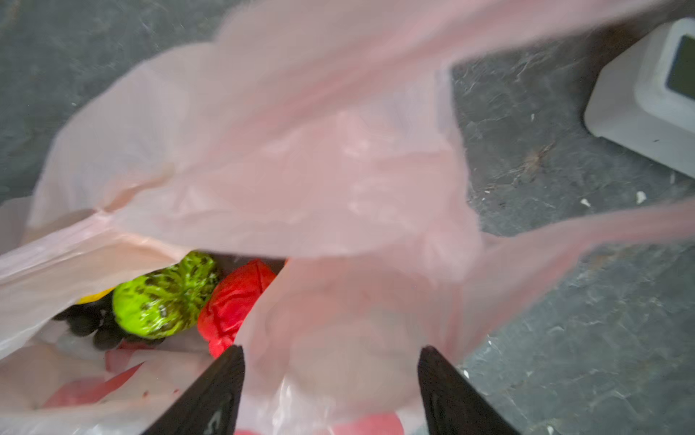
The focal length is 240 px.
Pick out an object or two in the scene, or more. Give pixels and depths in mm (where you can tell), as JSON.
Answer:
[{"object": "red apple", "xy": [234, 305], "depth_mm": 171}, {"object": "plastic bag", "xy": [300, 169]}]

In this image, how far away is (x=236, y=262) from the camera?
21.6 centimetres

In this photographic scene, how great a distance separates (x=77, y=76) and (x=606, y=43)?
20.81 inches

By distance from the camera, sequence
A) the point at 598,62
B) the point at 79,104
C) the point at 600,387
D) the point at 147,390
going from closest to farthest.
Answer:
the point at 147,390, the point at 600,387, the point at 598,62, the point at 79,104

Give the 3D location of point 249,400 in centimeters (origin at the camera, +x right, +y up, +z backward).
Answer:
(-4.1, -8.5, -12.1)

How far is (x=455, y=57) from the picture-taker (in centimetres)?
23.6

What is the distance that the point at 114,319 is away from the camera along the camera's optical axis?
0.664ft

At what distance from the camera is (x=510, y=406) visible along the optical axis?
21.0cm

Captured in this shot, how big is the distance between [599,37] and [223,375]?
0.383 meters

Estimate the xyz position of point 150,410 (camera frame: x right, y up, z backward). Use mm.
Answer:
(-111, -111, -149)

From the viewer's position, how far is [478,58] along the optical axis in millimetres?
235

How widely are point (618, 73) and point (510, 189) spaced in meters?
0.119

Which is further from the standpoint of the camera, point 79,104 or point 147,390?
point 79,104

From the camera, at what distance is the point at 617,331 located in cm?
21.0

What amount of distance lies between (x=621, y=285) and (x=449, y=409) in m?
0.258

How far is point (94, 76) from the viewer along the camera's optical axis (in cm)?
25.6

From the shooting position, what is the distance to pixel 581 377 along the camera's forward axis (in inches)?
8.23

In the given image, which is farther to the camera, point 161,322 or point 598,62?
point 598,62
